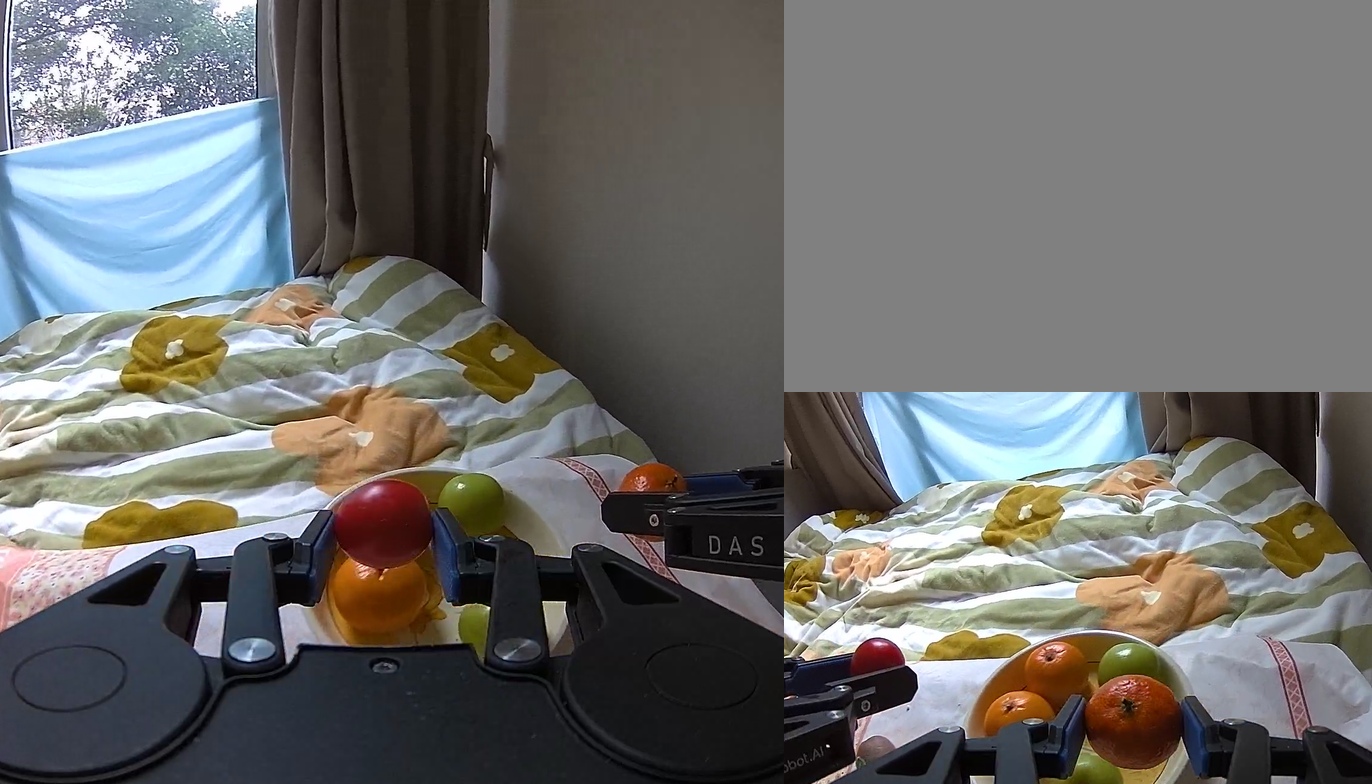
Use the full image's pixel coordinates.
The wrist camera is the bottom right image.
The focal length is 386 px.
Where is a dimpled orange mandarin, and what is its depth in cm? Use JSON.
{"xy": [1133, 722], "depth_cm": 12.0}
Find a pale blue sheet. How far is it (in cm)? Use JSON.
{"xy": [1007, 405], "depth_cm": 129.0}
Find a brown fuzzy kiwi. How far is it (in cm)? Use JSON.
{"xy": [873, 747], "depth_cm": 29.0}
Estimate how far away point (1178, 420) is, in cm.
106.9
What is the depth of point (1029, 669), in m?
0.33
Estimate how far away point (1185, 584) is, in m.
0.71
